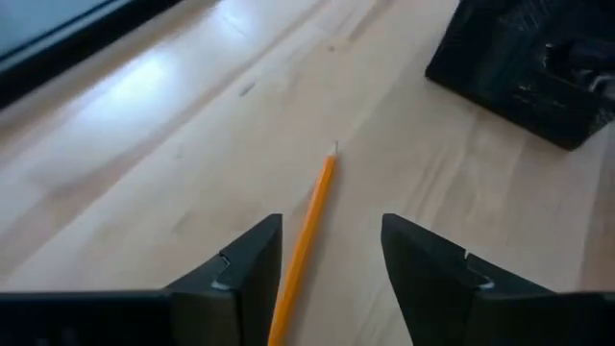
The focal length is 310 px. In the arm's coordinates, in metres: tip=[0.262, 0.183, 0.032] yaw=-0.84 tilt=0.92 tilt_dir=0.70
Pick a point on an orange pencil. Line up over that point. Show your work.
Orange pencil: pixel (307, 235)
Spot straight below the gripper: (327, 270)
Offset right in the image ~ -0.010 m
Offset up in the image ~ 0.017 m
Image right, in the arm's axes = (cos(yaw), sin(yaw)) = (cos(-0.84), sin(-0.84)) = (0.667, -0.745)
Image up, in the arm's axes = (-sin(yaw), cos(yaw)) = (0.745, 0.667)
Move = offset right * image right + offset up * image up = -0.010 * (0.667, -0.745) + 0.017 * (0.745, 0.667) = (0.006, 0.019) m
Goal = tip + move = (0.262, 0.183) + (0.006, 0.019) = (0.268, 0.202) m
Length of the move = sqrt(0.006**2 + 0.019**2) = 0.01992 m
Already lined up (within 0.02 m)? 0.01992 < 0.02, so yes
